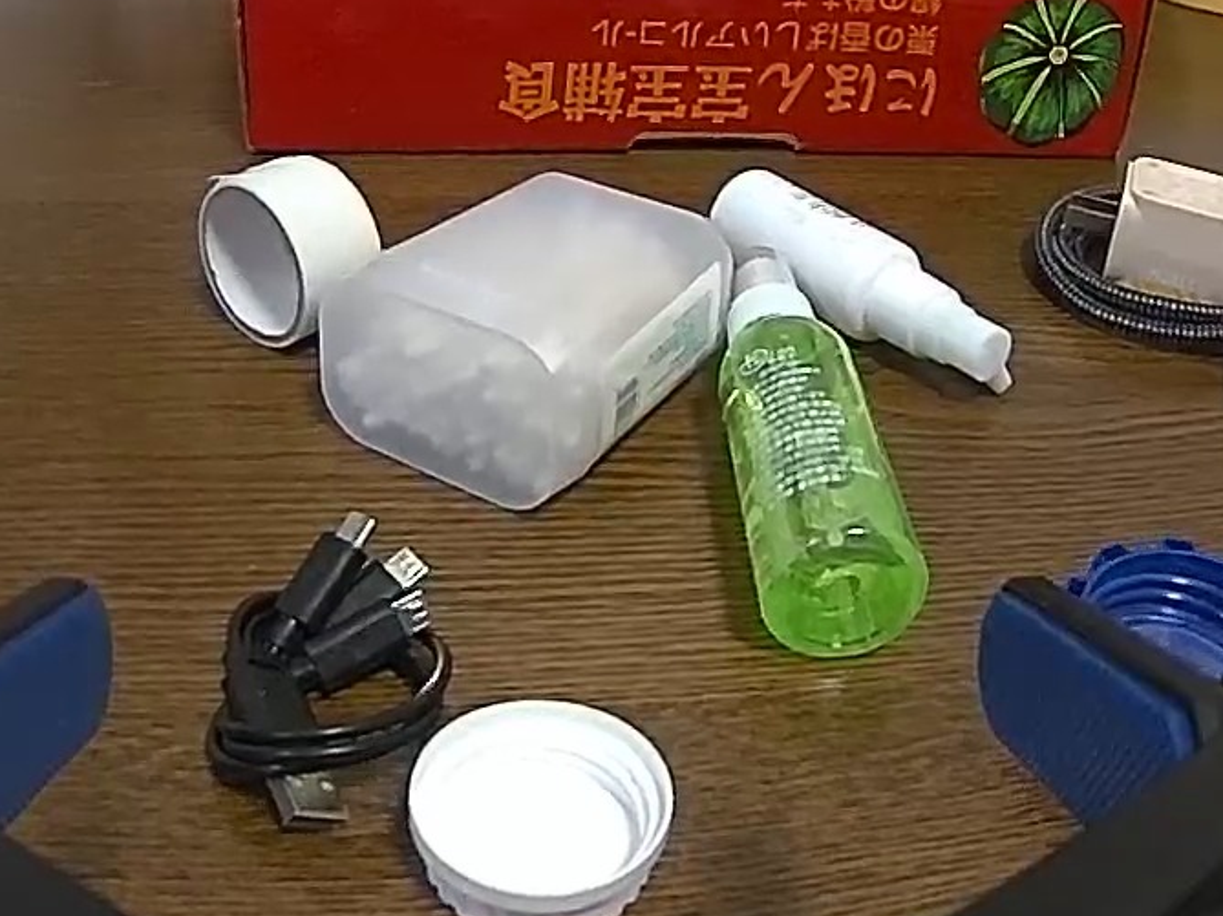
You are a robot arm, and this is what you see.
> Cutting the photo along a vertical line between the green spray bottle seen at [834, 556] and the white cap seen at [286, 227], which half, right or left, would the green spray bottle seen at [834, 556] end up in?
right
> The arm nudges the white cap seen at [286, 227] directly toward the green spray bottle seen at [834, 556]. In which image direction does the white cap seen at [286, 227] move, right or left?
right
